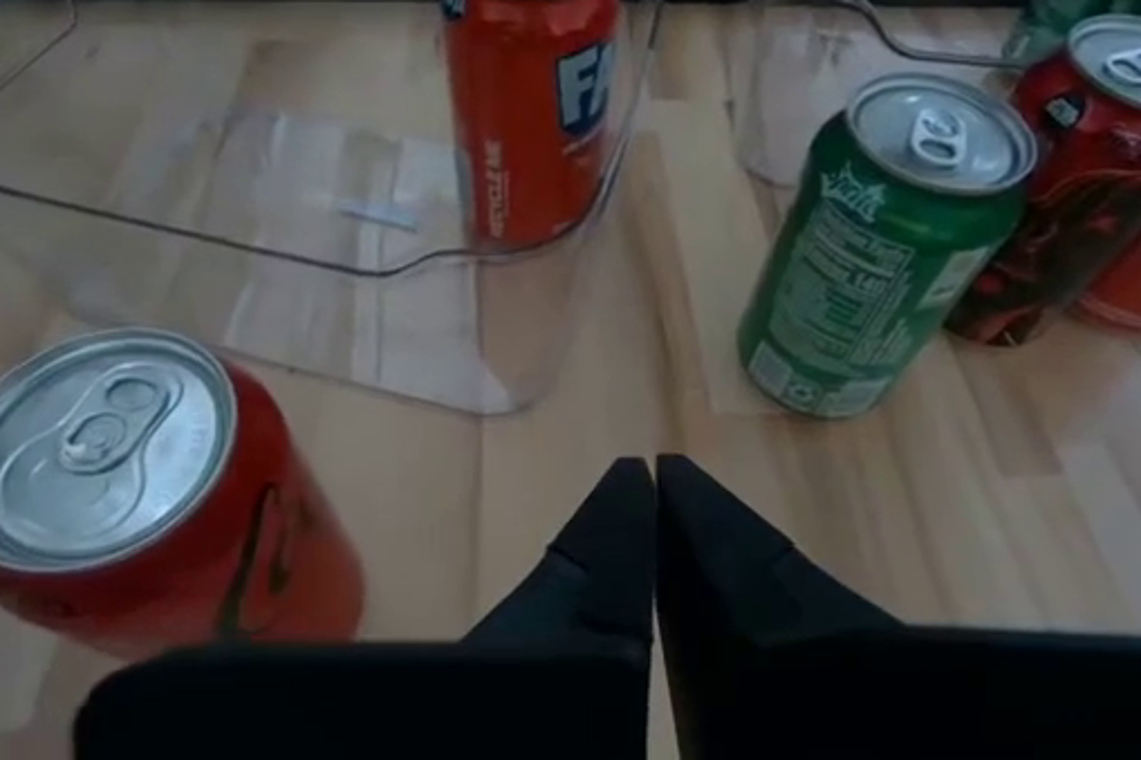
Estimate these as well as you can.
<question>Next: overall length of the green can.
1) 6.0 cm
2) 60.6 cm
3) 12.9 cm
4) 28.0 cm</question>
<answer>3) 12.9 cm</answer>
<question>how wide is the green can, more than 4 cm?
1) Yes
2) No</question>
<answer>1) Yes</answer>
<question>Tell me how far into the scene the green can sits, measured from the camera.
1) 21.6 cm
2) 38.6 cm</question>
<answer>1) 21.6 cm</answer>
